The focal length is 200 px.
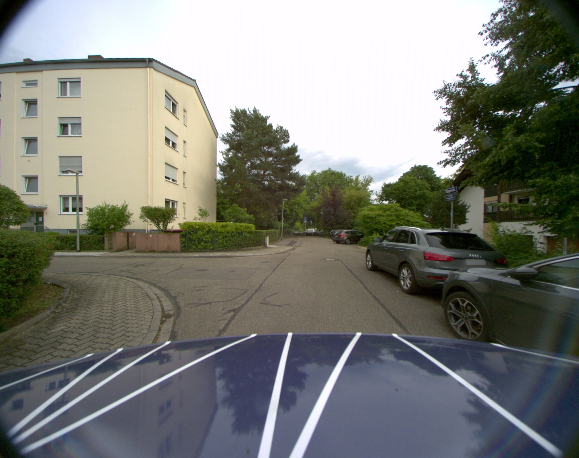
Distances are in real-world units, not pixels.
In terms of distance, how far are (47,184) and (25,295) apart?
18.6m

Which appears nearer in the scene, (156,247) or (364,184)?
(156,247)

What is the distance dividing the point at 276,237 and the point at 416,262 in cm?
1589

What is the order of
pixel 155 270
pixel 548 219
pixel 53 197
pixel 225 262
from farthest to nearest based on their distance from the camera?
pixel 53 197 > pixel 225 262 > pixel 155 270 > pixel 548 219

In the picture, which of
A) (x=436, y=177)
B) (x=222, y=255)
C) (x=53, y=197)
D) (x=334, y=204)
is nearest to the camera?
(x=222, y=255)

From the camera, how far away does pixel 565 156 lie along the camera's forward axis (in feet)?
24.3

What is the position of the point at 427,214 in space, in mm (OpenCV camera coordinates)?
(13628, -1707, 20184)

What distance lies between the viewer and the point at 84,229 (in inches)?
472

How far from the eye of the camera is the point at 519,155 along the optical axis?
15.7 ft

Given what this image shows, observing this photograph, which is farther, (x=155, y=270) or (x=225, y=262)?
(x=225, y=262)

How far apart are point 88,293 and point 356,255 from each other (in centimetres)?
1217

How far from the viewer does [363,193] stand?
36370mm

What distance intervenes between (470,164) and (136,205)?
1804 cm

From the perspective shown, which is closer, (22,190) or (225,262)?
(225,262)

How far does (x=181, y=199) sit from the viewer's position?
1775 cm

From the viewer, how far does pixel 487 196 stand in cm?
2207

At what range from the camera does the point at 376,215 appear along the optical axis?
1917 cm

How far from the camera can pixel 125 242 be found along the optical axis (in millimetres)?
12124

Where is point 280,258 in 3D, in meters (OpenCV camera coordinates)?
(-0.57, 1.49, 11.22)

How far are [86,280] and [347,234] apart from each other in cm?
1921

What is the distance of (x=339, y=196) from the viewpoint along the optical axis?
117ft

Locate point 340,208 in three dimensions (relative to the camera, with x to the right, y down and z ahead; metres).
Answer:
(8.50, -3.91, 34.53)

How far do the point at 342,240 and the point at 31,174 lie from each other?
82.6ft
